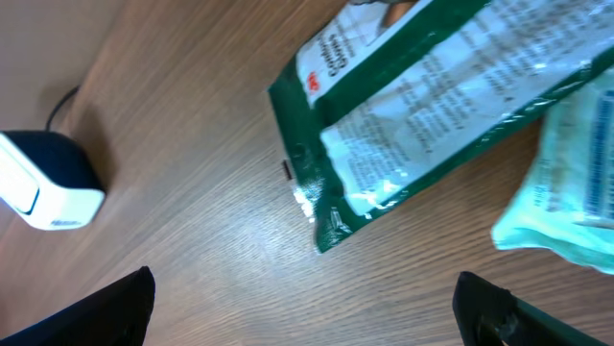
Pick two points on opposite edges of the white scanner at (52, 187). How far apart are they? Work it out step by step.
Actual size ≈ 12.6 cm
Edges: (52, 132), (52, 230)
Size in the image = 230 − 132 = 98 px
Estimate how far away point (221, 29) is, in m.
0.270
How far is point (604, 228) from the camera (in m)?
0.131
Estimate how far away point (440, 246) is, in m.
0.189
